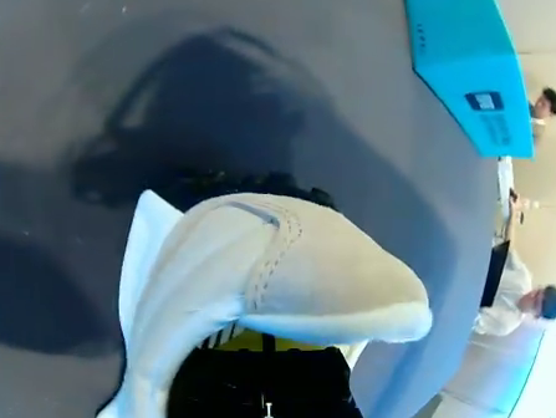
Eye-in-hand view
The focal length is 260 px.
pixel (x=131, y=83) distance from viewpoint (cm)	11.2
pixel (x=430, y=232) distance from lens (cm)	30.2
pixel (x=375, y=358) camera range (cm)	26.0
